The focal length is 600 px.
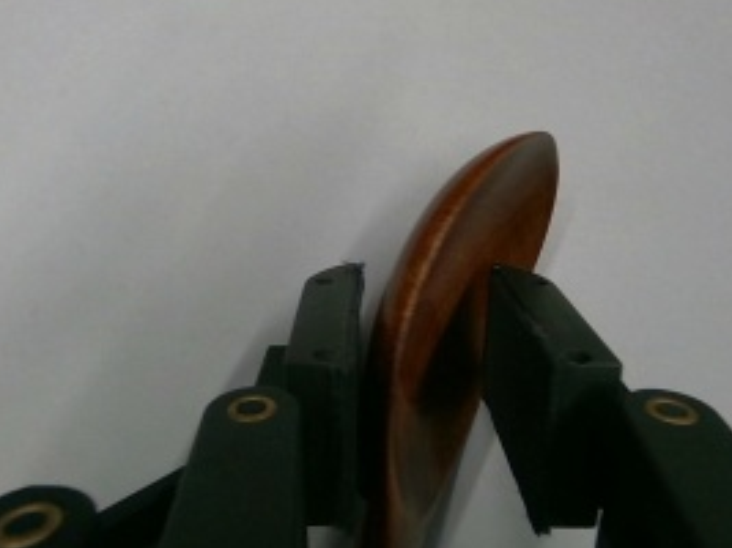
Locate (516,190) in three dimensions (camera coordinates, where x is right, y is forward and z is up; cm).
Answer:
(2.6, 10.3, 1.5)

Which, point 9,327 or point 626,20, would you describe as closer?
point 9,327

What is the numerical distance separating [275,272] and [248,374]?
21 mm

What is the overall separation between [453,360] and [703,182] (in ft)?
0.274

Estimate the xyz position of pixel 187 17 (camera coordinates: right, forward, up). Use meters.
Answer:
(-0.043, 0.145, 0.062)

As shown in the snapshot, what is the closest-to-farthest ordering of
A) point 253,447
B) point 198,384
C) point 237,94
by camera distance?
point 253,447
point 198,384
point 237,94

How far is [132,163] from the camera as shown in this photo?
0.129 m

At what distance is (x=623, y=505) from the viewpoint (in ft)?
0.212

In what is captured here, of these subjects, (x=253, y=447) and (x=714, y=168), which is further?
(x=714, y=168)

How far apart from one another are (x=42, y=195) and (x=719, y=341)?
14.4 centimetres

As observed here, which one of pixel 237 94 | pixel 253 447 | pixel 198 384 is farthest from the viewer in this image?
pixel 237 94

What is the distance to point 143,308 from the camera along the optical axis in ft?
0.383

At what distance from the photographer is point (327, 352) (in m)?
0.074

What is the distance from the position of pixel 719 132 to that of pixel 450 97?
65mm

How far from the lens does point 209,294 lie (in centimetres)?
11.9

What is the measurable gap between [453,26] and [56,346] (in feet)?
0.381

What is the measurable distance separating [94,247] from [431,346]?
2.90 inches

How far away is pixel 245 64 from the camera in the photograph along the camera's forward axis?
14.0 centimetres

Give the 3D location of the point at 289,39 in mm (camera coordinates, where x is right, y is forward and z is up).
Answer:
(-19, 144, 57)

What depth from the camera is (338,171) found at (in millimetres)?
131

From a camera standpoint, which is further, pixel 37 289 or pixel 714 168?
pixel 714 168

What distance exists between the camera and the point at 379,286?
0.392 feet

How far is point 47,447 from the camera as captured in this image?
106 mm
